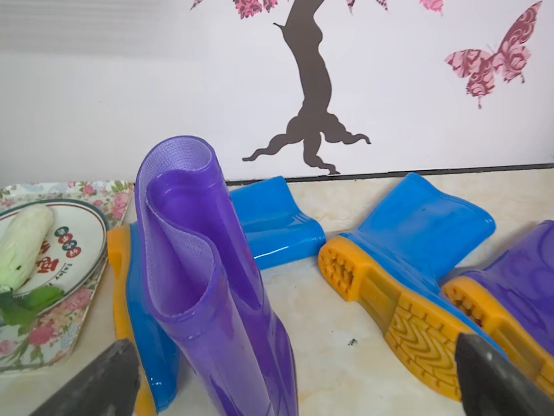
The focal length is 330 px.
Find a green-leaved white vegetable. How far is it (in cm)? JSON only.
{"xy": [11, 264], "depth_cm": 40.6}
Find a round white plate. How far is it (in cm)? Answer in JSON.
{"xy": [74, 245], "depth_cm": 47.3}
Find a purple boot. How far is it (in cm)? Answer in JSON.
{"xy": [550, 301], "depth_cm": 40.0}
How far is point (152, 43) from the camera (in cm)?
50.9
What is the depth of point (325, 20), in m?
0.533
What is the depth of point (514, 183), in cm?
66.0
